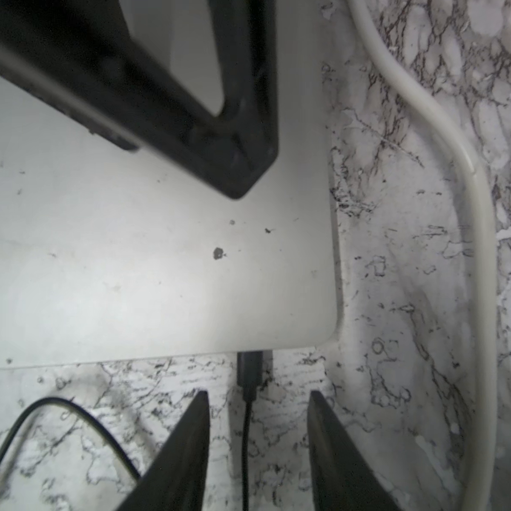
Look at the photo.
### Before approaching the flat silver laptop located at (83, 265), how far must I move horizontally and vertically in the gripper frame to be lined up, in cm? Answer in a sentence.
To center the flat silver laptop located at (83, 265) on the tool axis, the gripper moves 6.4 cm to the left and 3.7 cm up.

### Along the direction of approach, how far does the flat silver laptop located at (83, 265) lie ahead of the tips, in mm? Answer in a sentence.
Measured along the approach axis, the fingertips are short of the flat silver laptop located at (83, 265) by 25 mm.

